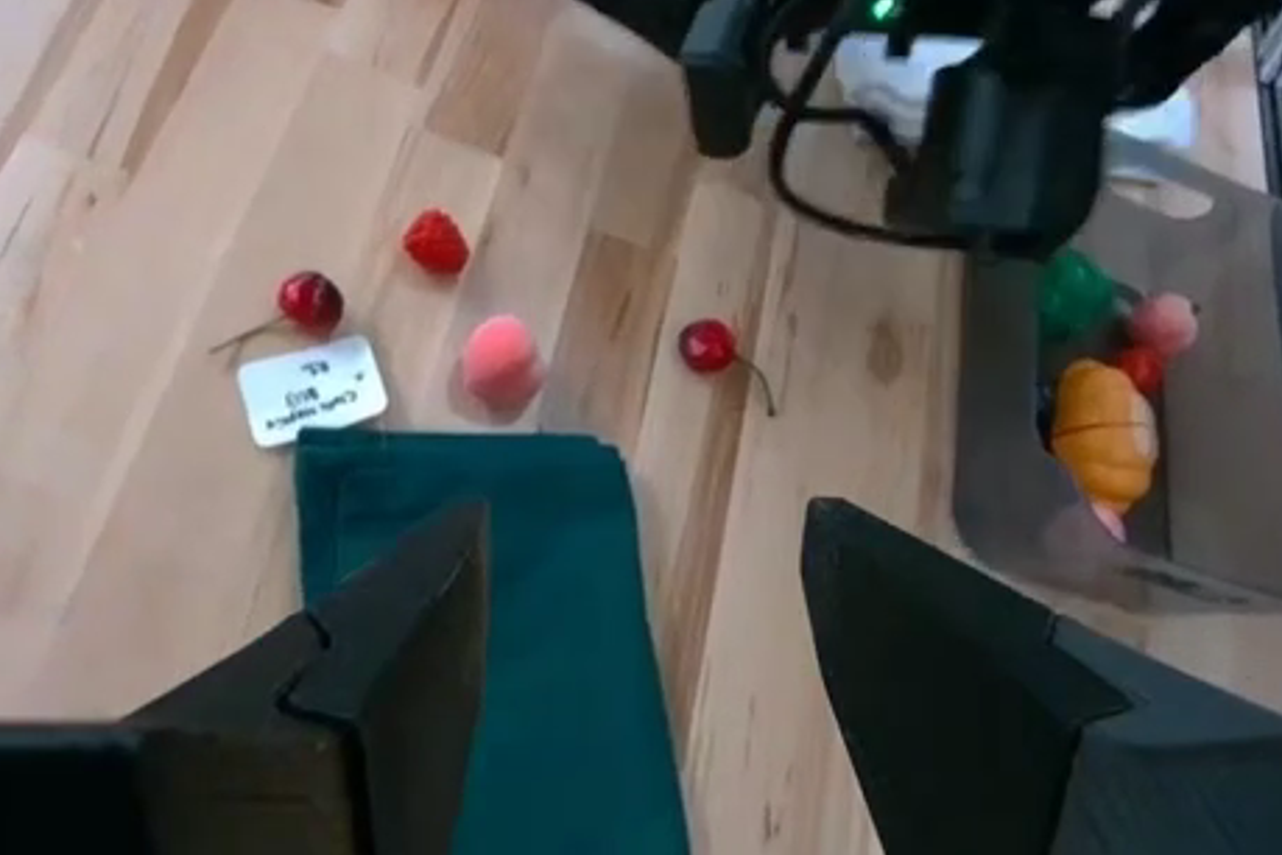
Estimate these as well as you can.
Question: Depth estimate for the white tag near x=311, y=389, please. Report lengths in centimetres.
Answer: 34.2

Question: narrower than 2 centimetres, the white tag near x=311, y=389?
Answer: no

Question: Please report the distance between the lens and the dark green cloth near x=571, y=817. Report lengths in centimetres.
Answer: 31.1

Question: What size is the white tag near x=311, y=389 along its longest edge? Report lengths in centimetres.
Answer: 4.9

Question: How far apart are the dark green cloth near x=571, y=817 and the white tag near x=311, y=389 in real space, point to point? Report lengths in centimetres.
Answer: 18.0

